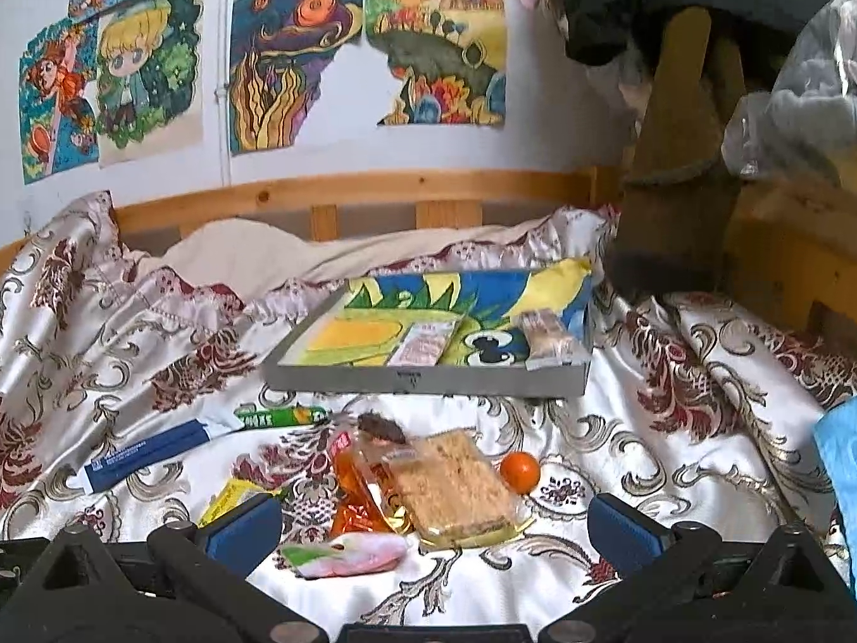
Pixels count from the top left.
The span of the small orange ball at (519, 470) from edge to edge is 3.4 cm.
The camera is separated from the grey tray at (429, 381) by 45.2 cm.
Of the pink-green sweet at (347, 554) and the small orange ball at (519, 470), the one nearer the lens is the pink-green sweet.
